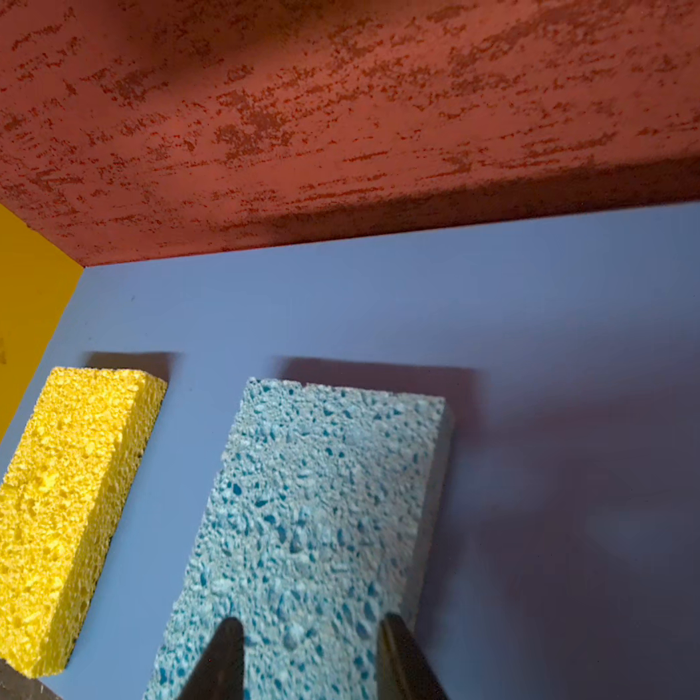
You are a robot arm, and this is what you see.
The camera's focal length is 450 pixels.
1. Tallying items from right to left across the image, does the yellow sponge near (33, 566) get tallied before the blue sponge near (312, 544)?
no
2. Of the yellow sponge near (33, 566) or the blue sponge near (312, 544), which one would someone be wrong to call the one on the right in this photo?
the yellow sponge
